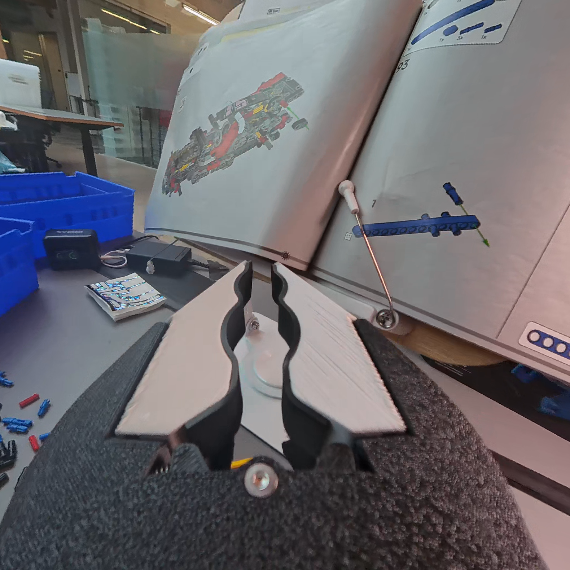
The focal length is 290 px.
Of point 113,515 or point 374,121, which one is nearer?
point 113,515

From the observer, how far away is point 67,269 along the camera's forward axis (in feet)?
1.547

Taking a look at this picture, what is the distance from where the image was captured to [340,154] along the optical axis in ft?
0.642

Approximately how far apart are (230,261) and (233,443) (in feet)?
0.547

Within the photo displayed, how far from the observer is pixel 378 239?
18.7cm

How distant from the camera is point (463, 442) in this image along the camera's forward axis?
6.4 cm

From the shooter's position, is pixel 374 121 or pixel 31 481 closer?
pixel 31 481

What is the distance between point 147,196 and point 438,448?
3944 mm

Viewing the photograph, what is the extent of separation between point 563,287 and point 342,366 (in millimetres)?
154

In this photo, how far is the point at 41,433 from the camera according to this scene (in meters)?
0.236

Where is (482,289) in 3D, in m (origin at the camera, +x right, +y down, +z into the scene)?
(0.105, 0.003, 0.165)

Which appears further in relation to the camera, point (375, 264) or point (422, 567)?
point (375, 264)

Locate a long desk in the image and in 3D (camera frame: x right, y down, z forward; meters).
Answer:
[68,115], at (-2.133, -1.650, 2.730)

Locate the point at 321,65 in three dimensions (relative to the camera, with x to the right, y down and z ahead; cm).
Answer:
(2.4, -15.0, 20.6)

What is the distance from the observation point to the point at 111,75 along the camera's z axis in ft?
15.549

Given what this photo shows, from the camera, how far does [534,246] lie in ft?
0.530

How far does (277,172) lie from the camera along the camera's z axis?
20.0cm

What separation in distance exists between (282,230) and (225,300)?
99 millimetres
